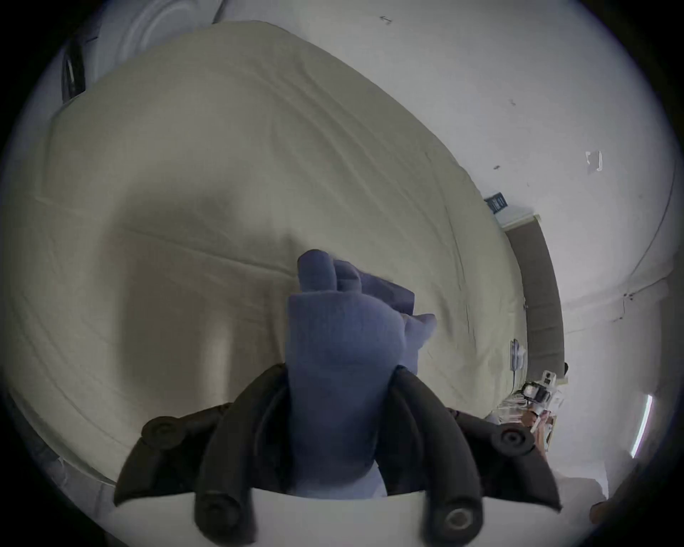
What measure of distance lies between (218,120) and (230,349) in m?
0.247

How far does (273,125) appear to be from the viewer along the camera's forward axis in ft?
0.667

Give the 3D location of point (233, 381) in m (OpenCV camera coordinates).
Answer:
(-0.084, 0.082, 0.127)

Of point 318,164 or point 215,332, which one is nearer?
point 215,332

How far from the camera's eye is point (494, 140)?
708mm

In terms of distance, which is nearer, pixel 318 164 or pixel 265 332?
pixel 265 332

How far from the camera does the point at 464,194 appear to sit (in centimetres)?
64.6

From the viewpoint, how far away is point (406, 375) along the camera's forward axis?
0.084m

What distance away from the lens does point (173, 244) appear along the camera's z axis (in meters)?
0.123

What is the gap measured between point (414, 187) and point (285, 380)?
1.308ft

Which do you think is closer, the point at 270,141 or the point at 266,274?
the point at 266,274

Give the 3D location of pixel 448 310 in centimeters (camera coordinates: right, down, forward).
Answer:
(19.2, 6.5, 33.0)

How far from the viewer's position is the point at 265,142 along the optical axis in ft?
0.631

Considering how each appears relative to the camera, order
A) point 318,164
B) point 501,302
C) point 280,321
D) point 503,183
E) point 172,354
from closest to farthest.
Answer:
1. point 172,354
2. point 280,321
3. point 318,164
4. point 501,302
5. point 503,183

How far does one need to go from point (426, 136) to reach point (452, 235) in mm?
476

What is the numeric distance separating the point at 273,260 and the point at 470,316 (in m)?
0.427

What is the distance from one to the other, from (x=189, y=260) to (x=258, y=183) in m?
0.101

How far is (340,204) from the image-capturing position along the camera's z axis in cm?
23.4

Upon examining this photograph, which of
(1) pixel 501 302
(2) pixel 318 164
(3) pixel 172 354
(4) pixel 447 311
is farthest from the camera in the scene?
(1) pixel 501 302

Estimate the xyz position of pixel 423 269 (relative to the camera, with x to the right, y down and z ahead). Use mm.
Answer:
(129, -7, 306)

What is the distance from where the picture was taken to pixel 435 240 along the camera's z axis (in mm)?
357

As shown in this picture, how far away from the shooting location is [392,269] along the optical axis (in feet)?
0.852

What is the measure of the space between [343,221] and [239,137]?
0.159m
